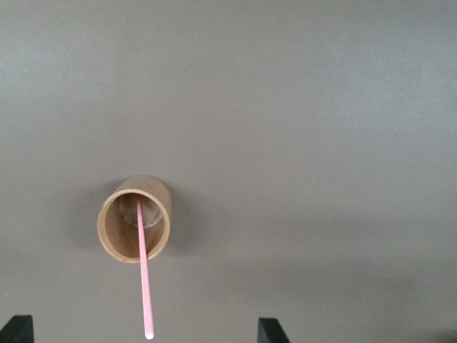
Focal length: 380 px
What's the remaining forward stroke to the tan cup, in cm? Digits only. 34.3
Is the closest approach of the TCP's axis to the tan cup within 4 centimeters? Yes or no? No
